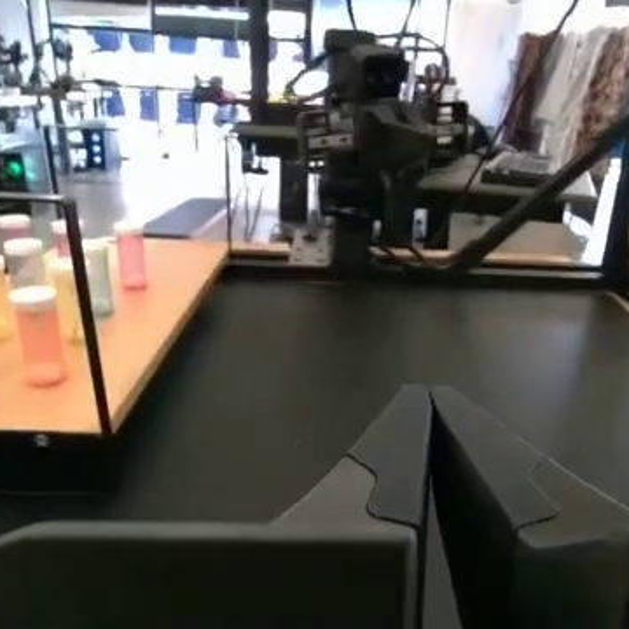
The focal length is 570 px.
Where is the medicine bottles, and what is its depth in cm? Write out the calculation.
Position in the image: (35, 332)
Edges: (30, 285), (48, 386)
Size in pixels = sqrt((48 - 30)^2 + (386 - 285)^2) = 103 px
Actual size: about 6.6 cm
Distance = focal length * actual size / size in pixels = 570 * 6.6 / 103 = 36.5 cm
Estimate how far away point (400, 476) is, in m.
0.070
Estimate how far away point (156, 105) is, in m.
4.382
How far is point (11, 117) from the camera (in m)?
4.467
